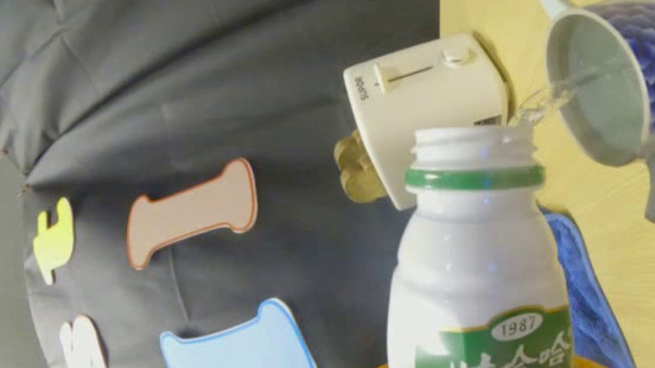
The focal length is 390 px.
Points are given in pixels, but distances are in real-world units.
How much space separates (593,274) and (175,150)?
804mm

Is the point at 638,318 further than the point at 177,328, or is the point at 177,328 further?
the point at 177,328

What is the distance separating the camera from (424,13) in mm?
702

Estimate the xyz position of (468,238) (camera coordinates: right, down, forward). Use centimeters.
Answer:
(3.2, 1.4, 8.3)

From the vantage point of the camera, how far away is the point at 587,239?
0.953 ft

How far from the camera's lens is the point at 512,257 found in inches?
3.09

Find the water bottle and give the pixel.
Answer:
[479,324]

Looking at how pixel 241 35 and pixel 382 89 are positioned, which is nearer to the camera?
pixel 382 89

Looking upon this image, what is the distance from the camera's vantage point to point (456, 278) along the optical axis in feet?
0.266

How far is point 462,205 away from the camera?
0.085 metres

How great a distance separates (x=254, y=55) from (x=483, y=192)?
0.809 metres

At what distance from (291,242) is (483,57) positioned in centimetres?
43.2

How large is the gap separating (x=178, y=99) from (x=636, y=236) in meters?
0.921

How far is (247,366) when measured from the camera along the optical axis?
567mm

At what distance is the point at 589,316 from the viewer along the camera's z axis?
0.294 m

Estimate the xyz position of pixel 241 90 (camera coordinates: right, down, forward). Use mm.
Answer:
(-199, -222, 794)

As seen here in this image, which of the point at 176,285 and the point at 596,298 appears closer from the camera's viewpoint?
the point at 596,298

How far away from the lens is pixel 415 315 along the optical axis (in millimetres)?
86
